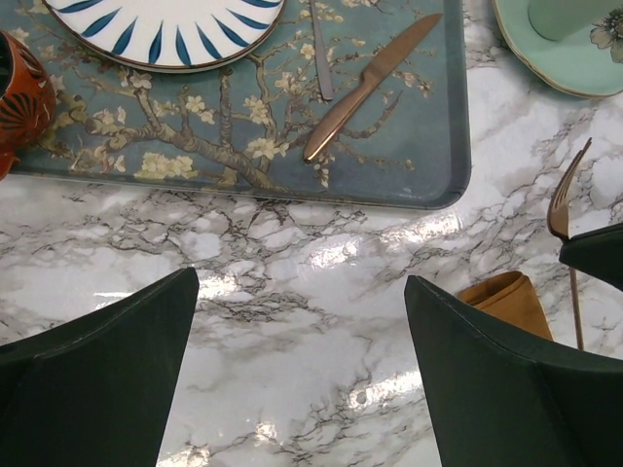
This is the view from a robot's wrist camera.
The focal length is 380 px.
<question>Give me the depth of the surface at (216,319). I need it in inches. Reply in plain English.</question>
<answer>11.5 inches or so.</answer>
<question>Give me the depth of the surface at (178,320). I need it in inches. Reply in plain English.</question>
<answer>5.3 inches or so.</answer>
<question>Give me the depth of the surface at (434,147). I need it in inches. Reply in plain English.</question>
<answer>14.0 inches or so.</answer>
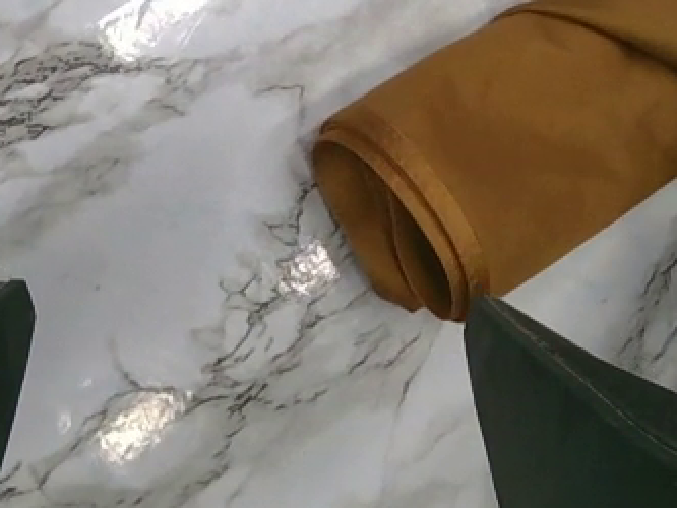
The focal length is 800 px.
<question>Give me the depth of the surface at (515,484). I need it in inches. Reply in plain English.</question>
<answer>4.9 inches or so.</answer>
<question>Give me the depth of the surface at (454,106). I need it in inches. Reply in plain English.</question>
<answer>10.0 inches or so.</answer>
<question>Give me the depth of the surface at (383,293). I need it in inches. Reply in plain English.</question>
<answer>10.6 inches or so.</answer>
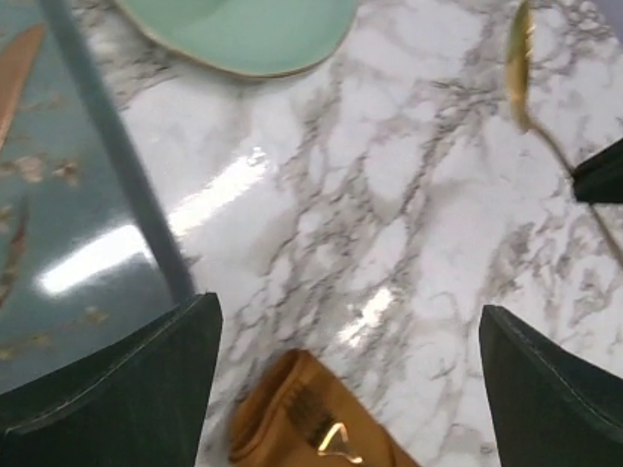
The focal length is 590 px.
<question>Give me the depth of the surface at (111,42). I need it in inches. Reply in plain English.</question>
<answer>14.9 inches or so.</answer>
<question>Give me the depth of the surface at (502,99). I need it in inches. Reply in plain English.</question>
<answer>21.1 inches or so.</answer>
<question>Give me the depth of the surface at (364,165). I need it in inches. Reply in plain English.</question>
<answer>17.5 inches or so.</answer>
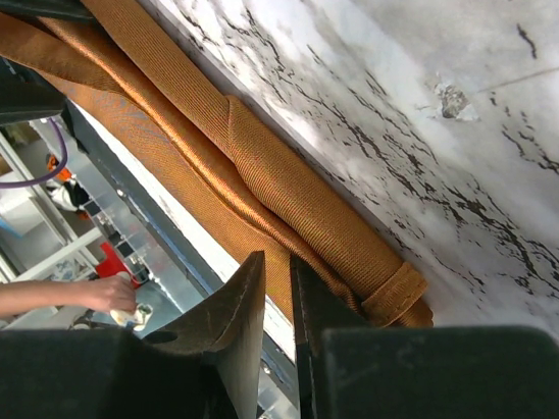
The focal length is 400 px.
<question>Give me the depth of the surface at (500,266). I need it in inches. Reply in plain English.</question>
<answer>3.2 inches or so.</answer>
<question>Give me the depth of the surface at (383,325). I need it in inches. Reply in plain English.</question>
<answer>4.1 inches or so.</answer>
<question>Give me the depth of the surface at (69,213). I need it in inches. Reply in plain English.</question>
<answer>85.1 inches or so.</answer>
